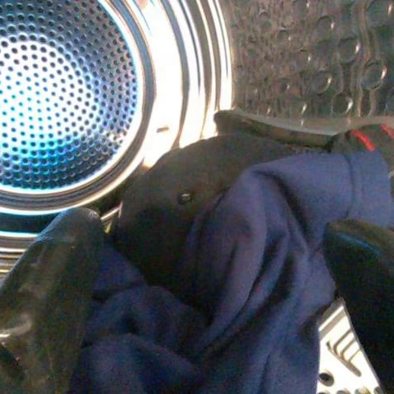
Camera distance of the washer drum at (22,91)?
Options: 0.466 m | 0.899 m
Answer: 0.466 m
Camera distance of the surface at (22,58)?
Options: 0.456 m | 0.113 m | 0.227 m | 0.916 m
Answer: 0.456 m
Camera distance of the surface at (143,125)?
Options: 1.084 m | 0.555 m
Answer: 0.555 m
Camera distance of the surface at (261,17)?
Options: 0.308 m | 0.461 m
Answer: 0.461 m
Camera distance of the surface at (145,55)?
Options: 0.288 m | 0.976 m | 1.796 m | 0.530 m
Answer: 0.530 m
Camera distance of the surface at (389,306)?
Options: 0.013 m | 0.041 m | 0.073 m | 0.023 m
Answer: 0.073 m
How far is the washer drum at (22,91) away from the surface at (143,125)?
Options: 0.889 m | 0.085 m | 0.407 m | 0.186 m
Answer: 0.186 m
